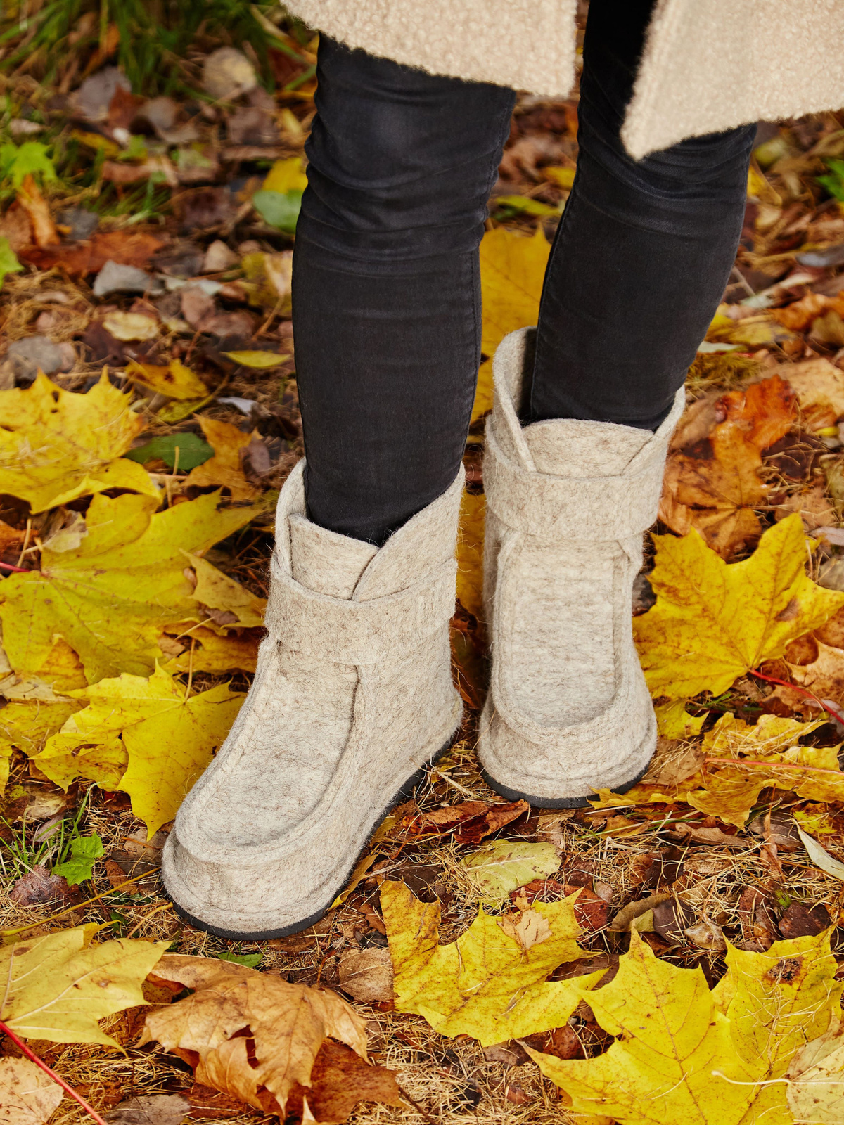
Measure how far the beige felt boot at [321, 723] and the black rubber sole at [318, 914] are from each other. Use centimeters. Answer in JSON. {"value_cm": 10.6}
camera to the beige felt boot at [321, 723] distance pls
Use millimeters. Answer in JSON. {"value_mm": 870}
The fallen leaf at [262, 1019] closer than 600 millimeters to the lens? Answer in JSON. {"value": false}
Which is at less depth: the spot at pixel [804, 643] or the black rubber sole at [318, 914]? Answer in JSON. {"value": "black rubber sole at [318, 914]"}
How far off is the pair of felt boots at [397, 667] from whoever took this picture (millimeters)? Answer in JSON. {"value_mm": 856}
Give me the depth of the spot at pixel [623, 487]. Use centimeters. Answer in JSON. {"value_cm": 89.3}
